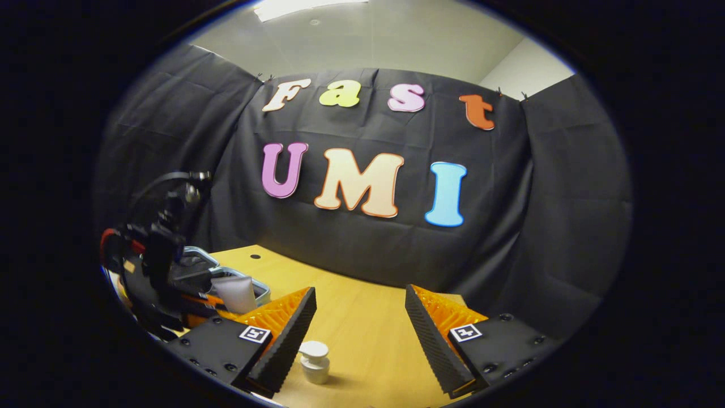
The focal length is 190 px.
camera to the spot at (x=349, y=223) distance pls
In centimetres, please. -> 78.5 centimetres
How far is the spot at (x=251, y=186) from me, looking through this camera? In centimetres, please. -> 85.7 centimetres
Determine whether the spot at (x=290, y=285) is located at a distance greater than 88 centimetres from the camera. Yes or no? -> no
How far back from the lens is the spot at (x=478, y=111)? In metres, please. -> 0.687 metres
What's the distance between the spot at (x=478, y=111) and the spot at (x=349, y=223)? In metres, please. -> 0.958 metres
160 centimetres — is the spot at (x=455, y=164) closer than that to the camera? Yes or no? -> yes
